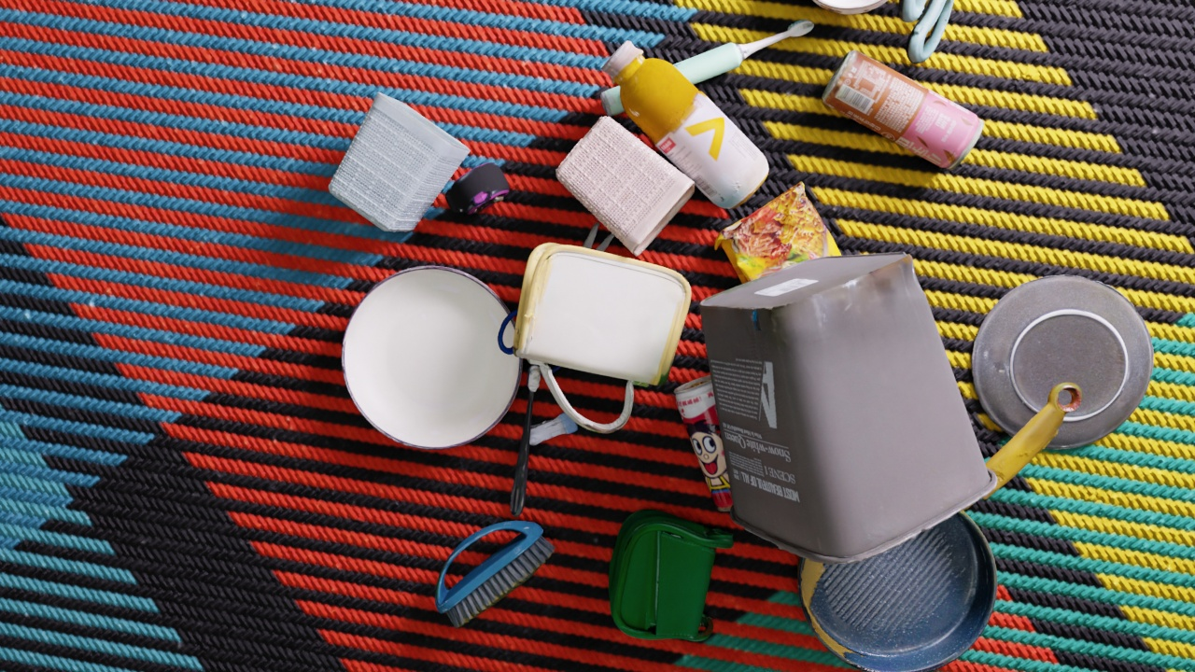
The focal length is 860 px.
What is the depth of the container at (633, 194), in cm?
85.3
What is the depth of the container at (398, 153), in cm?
87.0
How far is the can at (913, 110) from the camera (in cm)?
83.9
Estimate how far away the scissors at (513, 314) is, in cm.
88.1
